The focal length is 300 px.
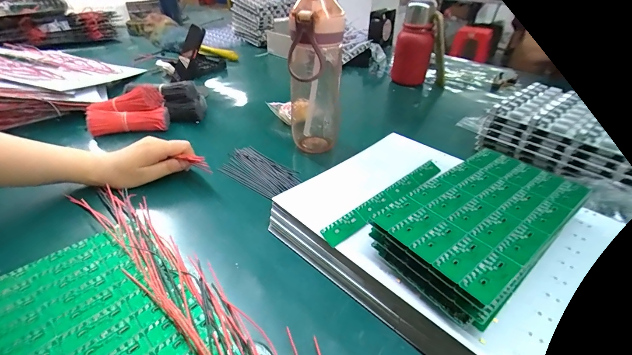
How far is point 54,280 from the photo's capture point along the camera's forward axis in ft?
0.889

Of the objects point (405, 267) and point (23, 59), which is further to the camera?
point (23, 59)

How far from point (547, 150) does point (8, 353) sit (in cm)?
59.3

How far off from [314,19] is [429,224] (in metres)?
0.266

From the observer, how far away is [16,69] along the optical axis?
0.557 metres

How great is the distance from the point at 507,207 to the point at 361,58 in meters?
0.752

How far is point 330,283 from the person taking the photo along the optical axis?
0.282 m

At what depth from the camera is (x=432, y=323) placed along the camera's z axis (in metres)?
0.214

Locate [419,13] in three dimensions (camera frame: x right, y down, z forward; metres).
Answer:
(0.230, -0.365, 0.666)

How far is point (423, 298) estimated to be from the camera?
22.4 cm

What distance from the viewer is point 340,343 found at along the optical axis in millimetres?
233

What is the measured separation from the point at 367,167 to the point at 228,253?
0.222 m

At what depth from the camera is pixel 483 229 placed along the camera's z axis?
0.237 metres

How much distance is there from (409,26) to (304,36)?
0.405 meters

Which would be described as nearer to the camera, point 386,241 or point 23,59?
point 386,241

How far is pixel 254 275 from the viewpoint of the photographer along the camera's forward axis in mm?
288

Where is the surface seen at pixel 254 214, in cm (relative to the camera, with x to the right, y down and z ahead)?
(-7.4, 4.4, 36.0)

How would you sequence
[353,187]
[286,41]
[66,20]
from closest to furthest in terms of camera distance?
[353,187], [286,41], [66,20]

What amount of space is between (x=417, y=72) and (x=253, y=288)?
88.6 cm

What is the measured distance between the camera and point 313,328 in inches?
9.58

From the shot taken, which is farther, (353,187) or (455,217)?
(353,187)

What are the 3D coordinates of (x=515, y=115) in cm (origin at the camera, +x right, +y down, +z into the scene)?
(28.4, -8.8, 42.6)

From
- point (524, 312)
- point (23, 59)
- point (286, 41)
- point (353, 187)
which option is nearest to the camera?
point (524, 312)
